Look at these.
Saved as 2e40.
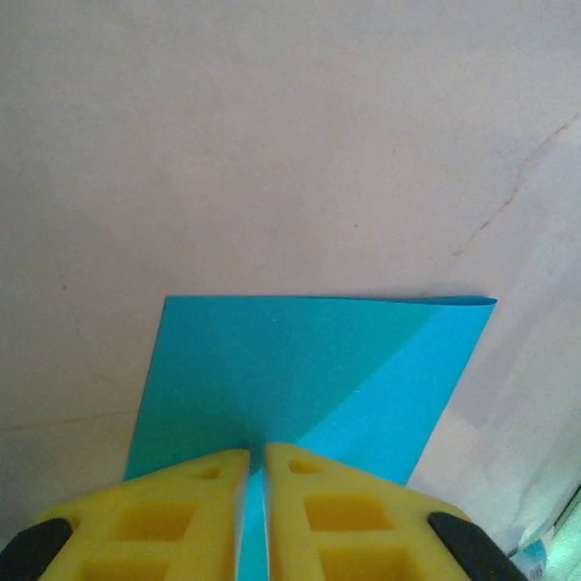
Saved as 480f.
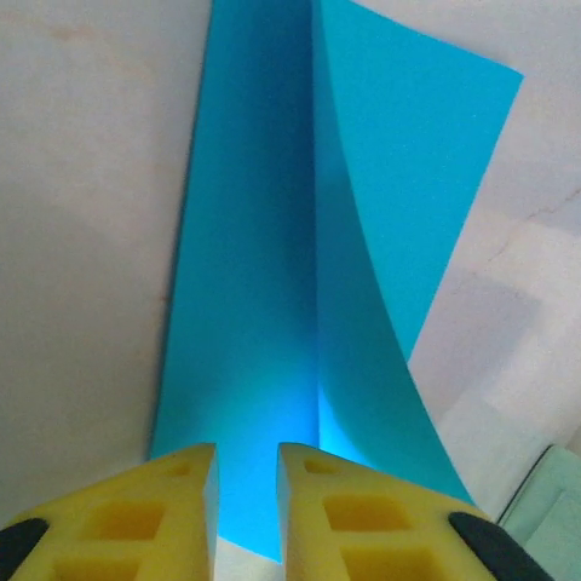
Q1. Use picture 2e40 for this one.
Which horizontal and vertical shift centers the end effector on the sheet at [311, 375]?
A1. right 0.013 metres, up 0.017 metres

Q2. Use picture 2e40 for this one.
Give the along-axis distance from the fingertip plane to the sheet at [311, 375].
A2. 0.007 metres

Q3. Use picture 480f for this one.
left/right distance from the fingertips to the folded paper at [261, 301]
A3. right 0.003 metres

